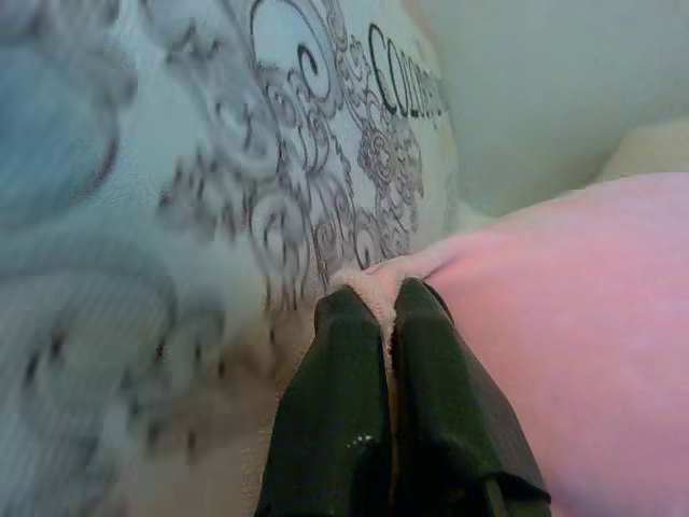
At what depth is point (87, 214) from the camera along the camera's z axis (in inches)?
3.03

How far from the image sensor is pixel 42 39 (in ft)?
0.233

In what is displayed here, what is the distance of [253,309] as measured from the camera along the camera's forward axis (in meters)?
0.113

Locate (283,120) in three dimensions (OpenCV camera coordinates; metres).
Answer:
(-0.021, -0.045, 0.138)

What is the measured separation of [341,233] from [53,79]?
108mm

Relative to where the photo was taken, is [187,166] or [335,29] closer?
[187,166]

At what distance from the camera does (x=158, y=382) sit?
8.7 cm

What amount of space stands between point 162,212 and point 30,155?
2.6 cm

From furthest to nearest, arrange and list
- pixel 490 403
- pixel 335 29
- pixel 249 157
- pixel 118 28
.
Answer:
pixel 335 29 → pixel 249 157 → pixel 118 28 → pixel 490 403

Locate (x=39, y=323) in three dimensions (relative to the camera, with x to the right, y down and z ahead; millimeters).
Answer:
(-49, 9, 68)

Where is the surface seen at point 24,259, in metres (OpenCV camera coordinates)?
(-0.050, -0.001, 0.066)

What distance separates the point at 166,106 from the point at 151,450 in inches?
2.81

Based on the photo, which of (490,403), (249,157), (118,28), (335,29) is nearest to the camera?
(490,403)

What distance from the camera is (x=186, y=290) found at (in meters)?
0.094

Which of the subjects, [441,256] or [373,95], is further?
[373,95]

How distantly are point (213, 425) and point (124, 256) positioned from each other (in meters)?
0.044

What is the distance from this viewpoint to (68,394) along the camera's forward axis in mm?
72

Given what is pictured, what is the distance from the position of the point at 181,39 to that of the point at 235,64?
0.019 meters

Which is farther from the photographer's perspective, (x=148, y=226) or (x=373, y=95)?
(x=373, y=95)

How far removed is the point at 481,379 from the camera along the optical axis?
0.066 meters

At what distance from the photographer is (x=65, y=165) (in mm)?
74

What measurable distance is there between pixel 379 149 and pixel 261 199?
0.130 metres

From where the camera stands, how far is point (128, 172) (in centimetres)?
8.4
